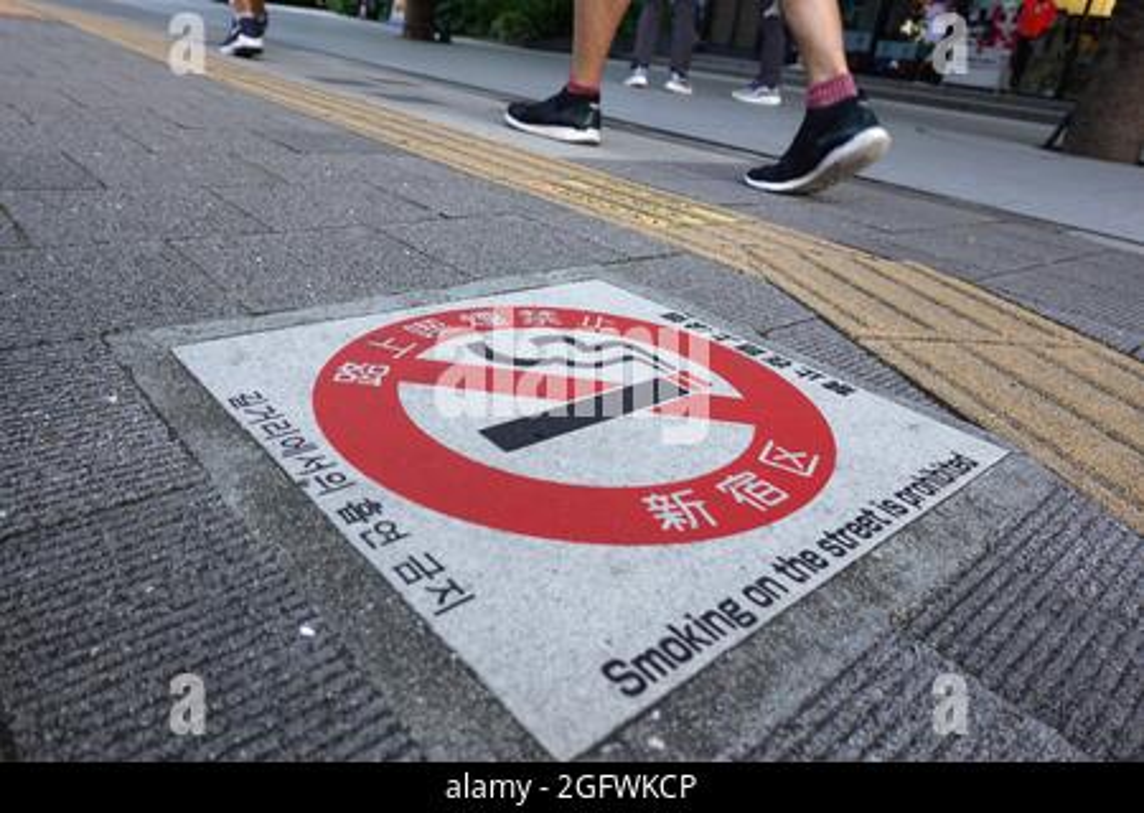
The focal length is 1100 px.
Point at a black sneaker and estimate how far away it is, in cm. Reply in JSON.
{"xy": [824, 151], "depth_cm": 182.6}
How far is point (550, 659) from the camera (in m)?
0.668
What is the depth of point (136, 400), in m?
0.877
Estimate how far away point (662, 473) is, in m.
0.842
